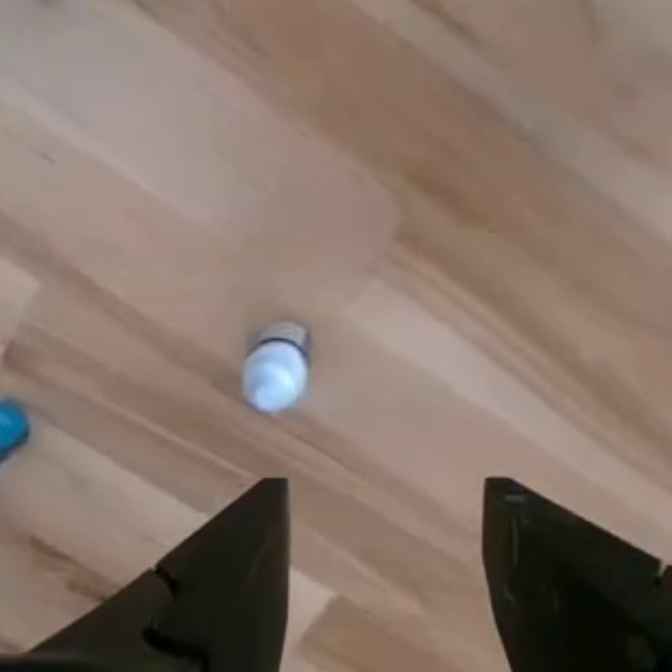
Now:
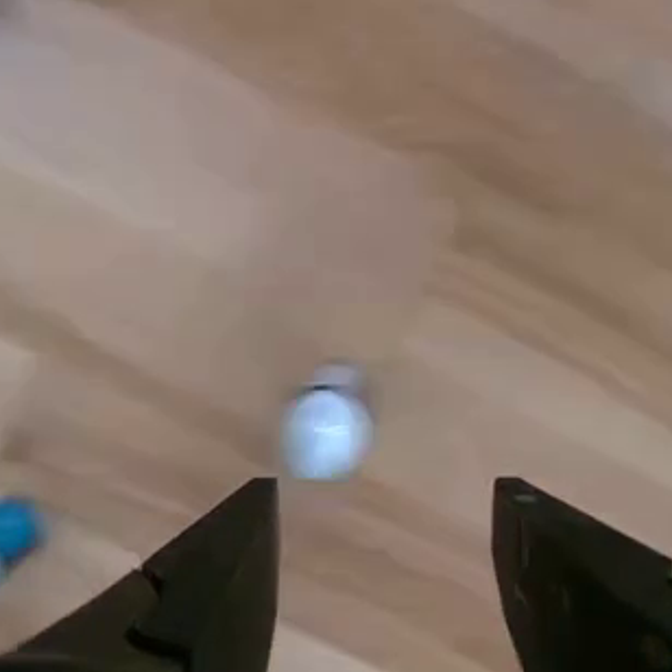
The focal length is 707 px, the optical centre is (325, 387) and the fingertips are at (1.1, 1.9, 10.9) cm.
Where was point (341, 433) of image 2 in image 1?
[289, 377]
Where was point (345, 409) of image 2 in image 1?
[295, 359]
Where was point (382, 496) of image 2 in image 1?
[315, 429]
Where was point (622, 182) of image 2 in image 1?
[531, 209]
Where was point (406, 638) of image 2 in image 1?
[322, 546]
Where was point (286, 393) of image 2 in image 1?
[247, 339]
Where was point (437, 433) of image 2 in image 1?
[363, 384]
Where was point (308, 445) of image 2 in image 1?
[263, 384]
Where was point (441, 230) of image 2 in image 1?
[386, 226]
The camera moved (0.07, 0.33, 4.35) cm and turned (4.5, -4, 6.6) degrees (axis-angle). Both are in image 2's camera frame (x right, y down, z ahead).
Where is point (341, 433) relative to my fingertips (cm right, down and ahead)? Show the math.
In image 1: (289, 377)
Lens distortion: small
Corrected for the turn = (289, 377) rotated by (-4.5, 4, -6.6) degrees = (341, 434)
Shift in y = 434 - 433 = 1 px, too small to triangulate
Depth: about 14.9 cm
Right of the camera = (x - centre x) * depth / focal length = (341 - 325) * 14.9 / 707 = 0.3 cm
Down from the camera = (y - centre y) * depth / focal length = (433 - 387) * 14.9 / 707 = 1.0 cm
Offset = (right, down, depth) - fingertips = (0.3, 1.0, 14.9) - (1.1, 1.9, 10.9) = (-0.8, -0.9, 4.0) cm
Between the fingers? no
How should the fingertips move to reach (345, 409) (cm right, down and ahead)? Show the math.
In image 1: (295, 359)
Lens distortion: small
Corrected for the turn = (295, 359) rotated by (-4.5, 4, -6.6) degrees = (344, 415)
Shift in y = 415 - 409 = 6 px, too small to triangulate
Depth: about 15.3 cm
Right of the camera = (x - centre x) * depth / focal length = (345 - 325) * 15.3 / 707 = 0.4 cm
Down from the camera = (y - centre y) * depth / focal length = (409 - 387) * 15.3 / 707 = 0.5 cm
Offset = (right, down, depth) - fingertips = (0.4, 0.5, 15.3) - (1.1, 1.9, 10.9) = (-0.7, -1.4, 4.4) cm
Between the fingers? no
